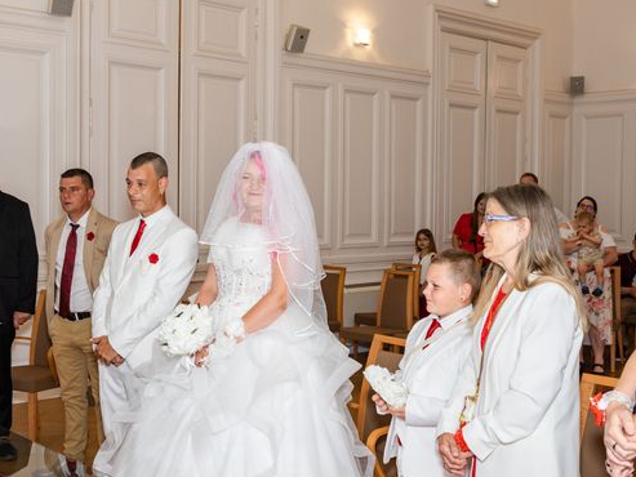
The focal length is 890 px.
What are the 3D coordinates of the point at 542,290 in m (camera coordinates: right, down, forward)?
(0.65, 0.15, 2.58)

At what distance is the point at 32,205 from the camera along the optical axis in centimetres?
633

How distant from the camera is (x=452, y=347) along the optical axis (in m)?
3.12

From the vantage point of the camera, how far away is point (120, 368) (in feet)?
15.1

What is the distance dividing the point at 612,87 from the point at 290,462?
342 inches

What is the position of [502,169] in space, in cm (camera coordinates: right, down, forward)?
(214, -80, 1037)

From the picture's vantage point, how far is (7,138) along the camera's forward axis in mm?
6198

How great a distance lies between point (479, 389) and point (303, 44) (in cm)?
568

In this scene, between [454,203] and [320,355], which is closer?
[320,355]

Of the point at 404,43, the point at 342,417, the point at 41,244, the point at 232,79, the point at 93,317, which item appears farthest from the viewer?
the point at 404,43

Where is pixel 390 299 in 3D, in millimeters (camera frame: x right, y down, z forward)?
(591, 501, 7296)

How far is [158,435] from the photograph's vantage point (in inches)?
140

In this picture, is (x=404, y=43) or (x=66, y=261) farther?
(x=404, y=43)

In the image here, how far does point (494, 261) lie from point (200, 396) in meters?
1.38

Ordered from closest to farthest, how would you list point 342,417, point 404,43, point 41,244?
point 342,417 < point 41,244 < point 404,43

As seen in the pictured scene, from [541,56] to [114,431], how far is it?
785 centimetres

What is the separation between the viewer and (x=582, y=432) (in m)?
2.94

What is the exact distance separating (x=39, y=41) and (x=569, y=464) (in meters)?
5.03

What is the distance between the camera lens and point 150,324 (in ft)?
14.6

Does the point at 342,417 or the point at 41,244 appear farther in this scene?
the point at 41,244

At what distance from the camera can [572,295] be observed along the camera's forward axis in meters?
2.63

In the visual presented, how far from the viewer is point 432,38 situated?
9244mm

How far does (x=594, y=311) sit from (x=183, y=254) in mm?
4774
